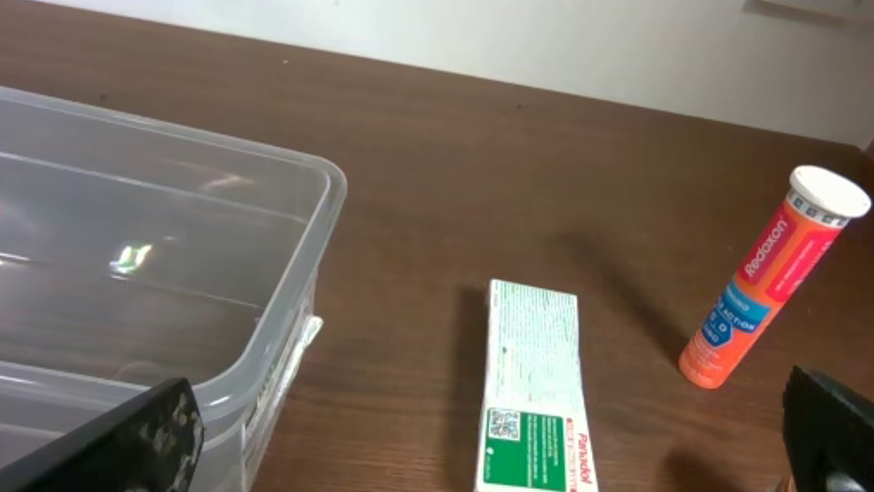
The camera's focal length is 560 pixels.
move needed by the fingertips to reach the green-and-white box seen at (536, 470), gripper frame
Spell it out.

Right: one inch, down: five inches and forward: four inches

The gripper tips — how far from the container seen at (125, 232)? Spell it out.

Ten inches

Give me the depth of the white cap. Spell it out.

Ten inches

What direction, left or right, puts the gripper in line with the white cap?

Right

